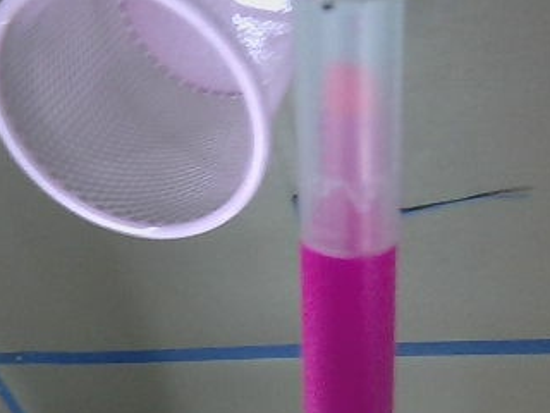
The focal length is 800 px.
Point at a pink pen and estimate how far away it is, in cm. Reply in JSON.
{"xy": [348, 31], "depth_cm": 10.6}
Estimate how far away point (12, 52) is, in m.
0.245
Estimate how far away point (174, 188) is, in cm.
28.1
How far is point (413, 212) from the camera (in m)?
0.358
